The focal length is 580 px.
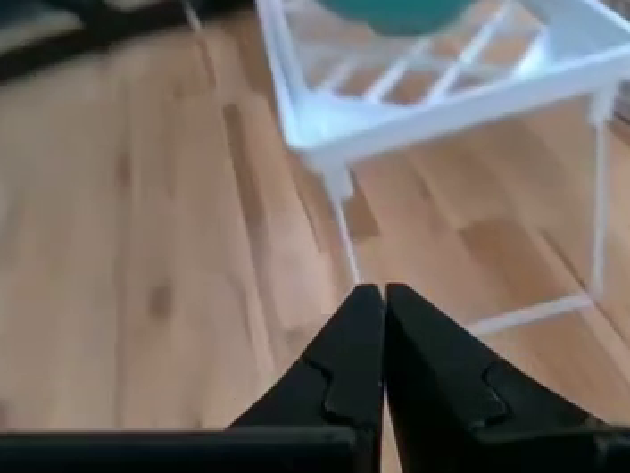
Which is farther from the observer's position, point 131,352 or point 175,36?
point 175,36

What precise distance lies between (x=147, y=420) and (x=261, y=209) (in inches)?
6.64

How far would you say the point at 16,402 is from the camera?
1.186 feet

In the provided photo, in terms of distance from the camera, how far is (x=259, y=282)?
38.2 cm

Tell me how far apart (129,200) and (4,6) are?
1.551ft

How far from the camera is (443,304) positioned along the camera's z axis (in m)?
0.335

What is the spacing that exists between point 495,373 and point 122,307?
0.361 m

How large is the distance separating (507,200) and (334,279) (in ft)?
0.412

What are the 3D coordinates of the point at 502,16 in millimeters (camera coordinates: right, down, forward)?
(86, -101, 260)

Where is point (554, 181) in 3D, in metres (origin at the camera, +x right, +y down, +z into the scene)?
(0.160, -0.037, 0.381)

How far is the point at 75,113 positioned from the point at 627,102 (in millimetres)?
521

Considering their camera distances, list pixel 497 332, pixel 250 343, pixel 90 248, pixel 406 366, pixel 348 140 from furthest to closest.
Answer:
pixel 90 248 → pixel 250 343 → pixel 497 332 → pixel 348 140 → pixel 406 366

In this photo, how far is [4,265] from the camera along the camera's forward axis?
0.460m

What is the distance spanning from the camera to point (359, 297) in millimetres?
99

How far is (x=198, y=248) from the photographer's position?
0.419 meters

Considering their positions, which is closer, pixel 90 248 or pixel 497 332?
pixel 497 332

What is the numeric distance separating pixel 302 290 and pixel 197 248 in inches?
3.74

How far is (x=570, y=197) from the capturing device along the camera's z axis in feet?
1.207

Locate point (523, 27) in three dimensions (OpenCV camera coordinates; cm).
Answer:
(9.2, -9.2, 24.8)

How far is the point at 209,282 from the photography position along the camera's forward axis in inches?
15.43

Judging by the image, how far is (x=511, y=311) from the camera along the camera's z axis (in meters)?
0.322

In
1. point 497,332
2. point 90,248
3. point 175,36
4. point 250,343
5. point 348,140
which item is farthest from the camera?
point 175,36
